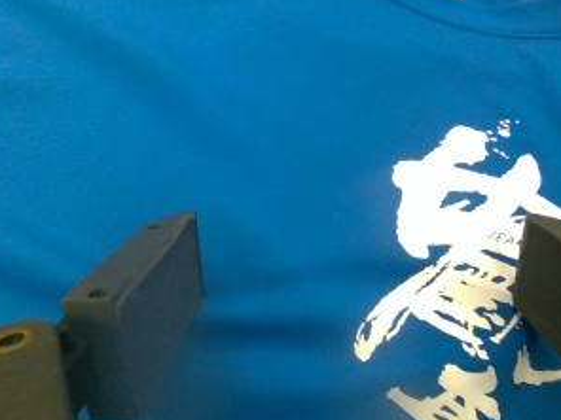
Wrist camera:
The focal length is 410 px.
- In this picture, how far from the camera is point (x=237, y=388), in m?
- Depth: 0.096 m.
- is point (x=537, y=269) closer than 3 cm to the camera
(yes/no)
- No
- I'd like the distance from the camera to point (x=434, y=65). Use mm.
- It's 132 mm away.
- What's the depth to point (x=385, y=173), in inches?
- Close to 4.6 in.
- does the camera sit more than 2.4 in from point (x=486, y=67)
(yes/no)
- Yes
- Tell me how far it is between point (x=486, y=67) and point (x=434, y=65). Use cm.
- They're about 1.7 cm apart.
